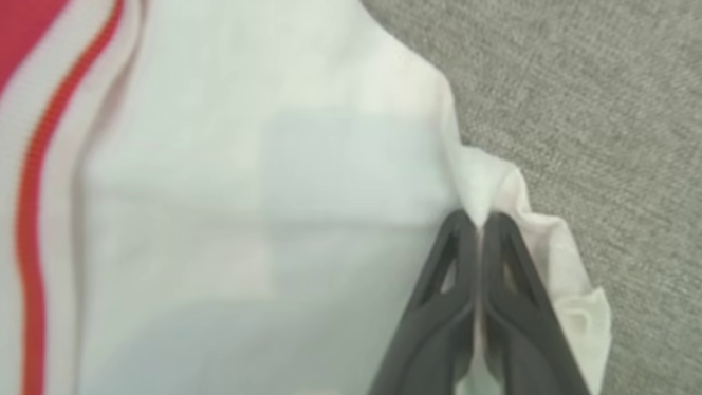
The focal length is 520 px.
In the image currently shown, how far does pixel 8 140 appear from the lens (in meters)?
0.100

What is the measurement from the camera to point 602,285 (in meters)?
0.089

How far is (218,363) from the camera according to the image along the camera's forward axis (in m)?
0.097

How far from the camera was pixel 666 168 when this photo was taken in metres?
0.088

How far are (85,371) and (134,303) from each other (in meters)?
0.015

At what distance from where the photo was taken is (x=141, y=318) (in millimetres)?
98

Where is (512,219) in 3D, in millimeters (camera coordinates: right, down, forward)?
(28, 4, 89)

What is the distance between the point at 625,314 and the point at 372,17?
0.072 metres

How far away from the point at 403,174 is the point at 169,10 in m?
0.050

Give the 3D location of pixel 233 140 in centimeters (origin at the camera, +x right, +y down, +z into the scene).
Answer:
(-2.0, -1.0, 9.4)

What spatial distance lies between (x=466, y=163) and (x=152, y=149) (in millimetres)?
54

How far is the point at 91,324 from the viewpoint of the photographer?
0.099 meters

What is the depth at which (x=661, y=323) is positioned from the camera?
3.47 inches

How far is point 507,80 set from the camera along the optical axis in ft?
0.301

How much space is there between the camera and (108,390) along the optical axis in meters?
0.099

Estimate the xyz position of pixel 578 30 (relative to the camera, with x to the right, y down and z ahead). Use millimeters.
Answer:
(42, -32, 90)

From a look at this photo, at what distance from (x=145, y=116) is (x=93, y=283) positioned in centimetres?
3.0

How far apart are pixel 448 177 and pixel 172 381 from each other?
2.33 inches
